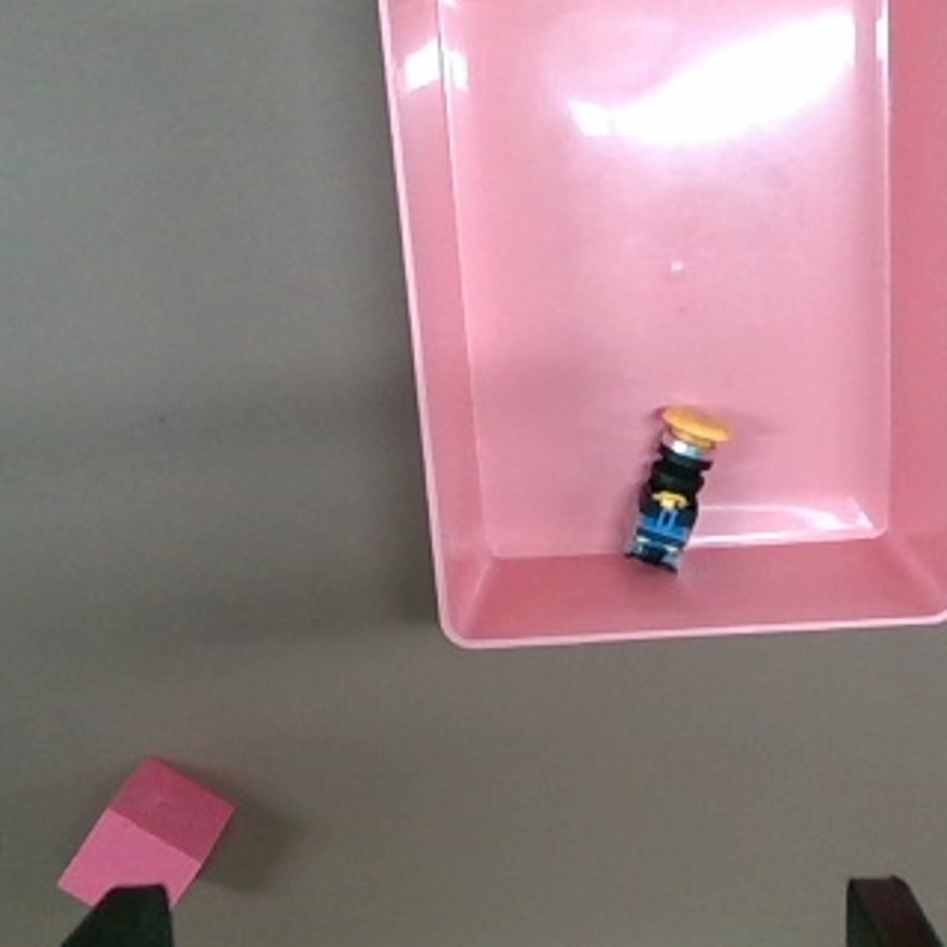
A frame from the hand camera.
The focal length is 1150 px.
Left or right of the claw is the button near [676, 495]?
It's right for the button near [676, 495].
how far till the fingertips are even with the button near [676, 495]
The button near [676, 495] is 41.8 cm ahead.
